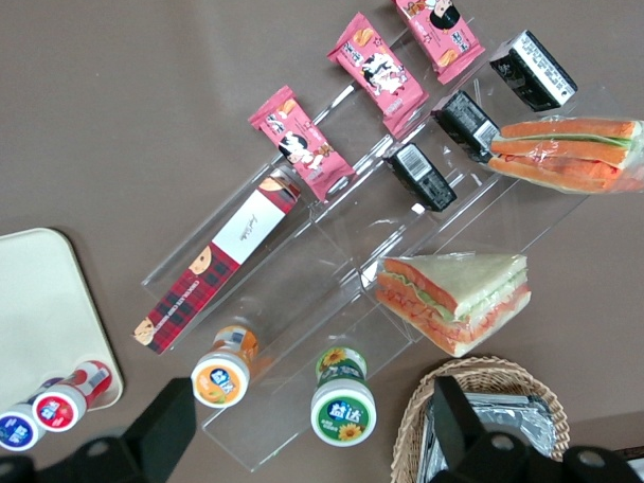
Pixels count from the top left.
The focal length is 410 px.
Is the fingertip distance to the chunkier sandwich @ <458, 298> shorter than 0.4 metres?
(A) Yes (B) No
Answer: (A)
